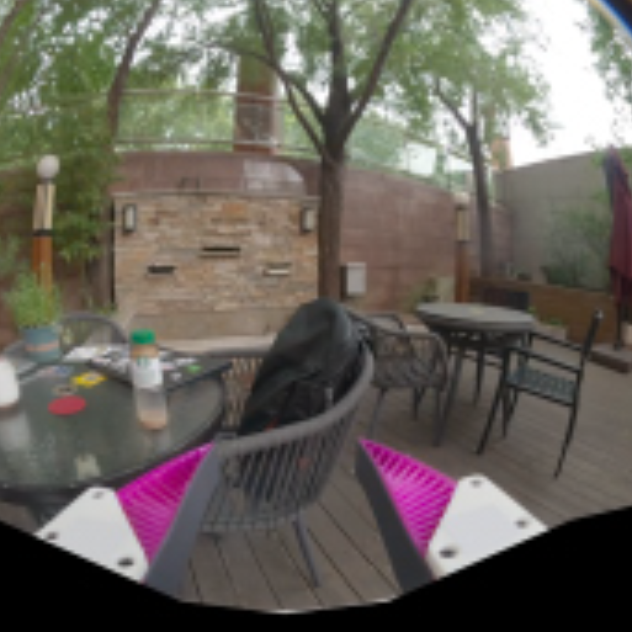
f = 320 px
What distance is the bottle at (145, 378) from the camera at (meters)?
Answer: 0.46 m
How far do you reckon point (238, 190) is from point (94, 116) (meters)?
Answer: 2.05 m
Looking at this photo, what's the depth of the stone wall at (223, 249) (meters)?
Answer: 3.66 m
